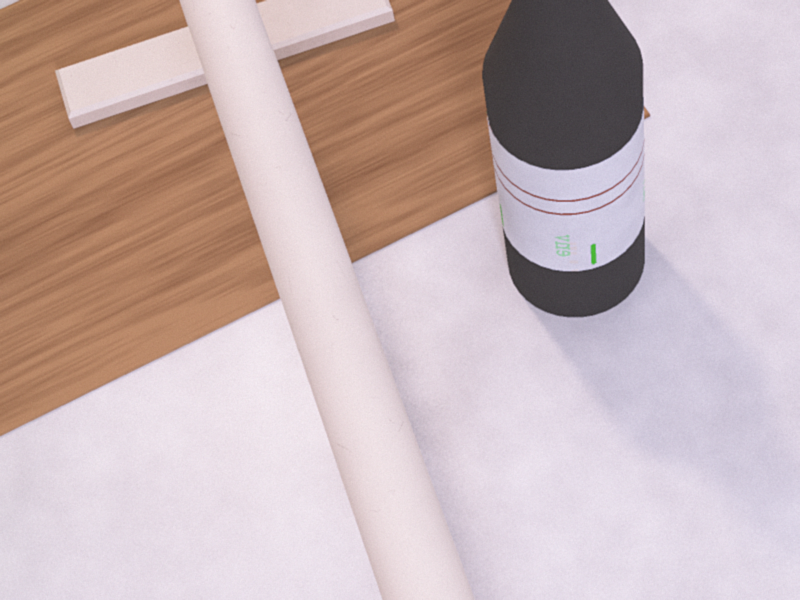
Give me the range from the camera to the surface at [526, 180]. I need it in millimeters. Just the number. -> 707
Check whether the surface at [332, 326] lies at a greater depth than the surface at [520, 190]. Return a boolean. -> False
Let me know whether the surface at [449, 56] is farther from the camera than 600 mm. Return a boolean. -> True
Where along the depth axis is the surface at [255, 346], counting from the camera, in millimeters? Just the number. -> 804
